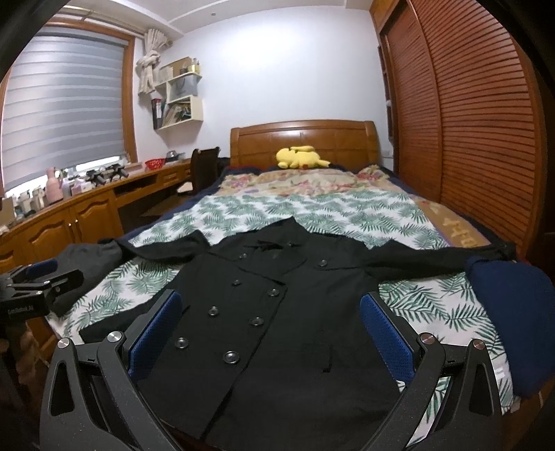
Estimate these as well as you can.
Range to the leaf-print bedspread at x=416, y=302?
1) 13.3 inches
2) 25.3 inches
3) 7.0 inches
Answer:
1
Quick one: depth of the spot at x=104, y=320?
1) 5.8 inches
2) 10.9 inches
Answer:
2
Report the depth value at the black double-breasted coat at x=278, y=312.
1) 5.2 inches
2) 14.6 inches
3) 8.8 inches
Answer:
2
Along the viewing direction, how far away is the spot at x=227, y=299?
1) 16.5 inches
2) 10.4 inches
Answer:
1
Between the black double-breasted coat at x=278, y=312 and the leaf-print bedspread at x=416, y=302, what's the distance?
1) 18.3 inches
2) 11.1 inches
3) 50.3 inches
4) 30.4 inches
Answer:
2
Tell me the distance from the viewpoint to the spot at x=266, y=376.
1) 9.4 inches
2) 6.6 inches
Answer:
1
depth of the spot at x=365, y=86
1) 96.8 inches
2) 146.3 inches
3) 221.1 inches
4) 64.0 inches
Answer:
4
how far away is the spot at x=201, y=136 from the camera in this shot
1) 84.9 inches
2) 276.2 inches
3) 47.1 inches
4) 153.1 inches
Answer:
1
